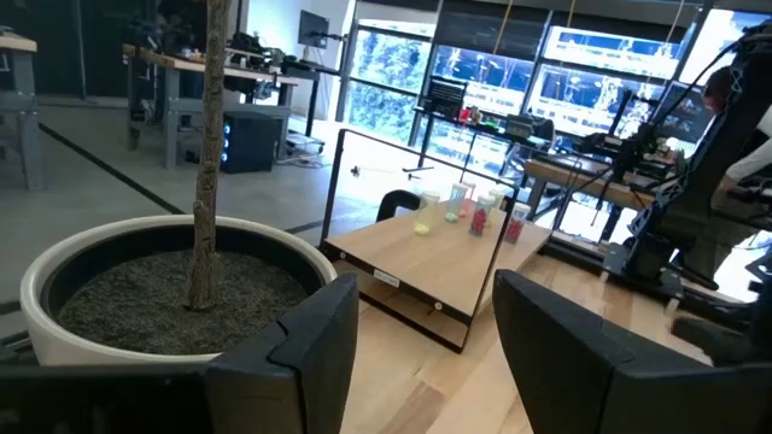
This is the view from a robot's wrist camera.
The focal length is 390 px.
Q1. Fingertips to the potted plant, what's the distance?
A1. approx. 5.9 inches

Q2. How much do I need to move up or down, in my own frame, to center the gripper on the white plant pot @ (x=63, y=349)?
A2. 1.2 inches down

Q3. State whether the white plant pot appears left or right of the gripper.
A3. left

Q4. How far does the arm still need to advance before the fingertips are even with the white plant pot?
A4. approx. 0.5 inches

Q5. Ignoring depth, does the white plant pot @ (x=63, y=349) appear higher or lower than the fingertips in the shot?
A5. lower

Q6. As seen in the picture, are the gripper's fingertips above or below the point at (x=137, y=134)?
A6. below

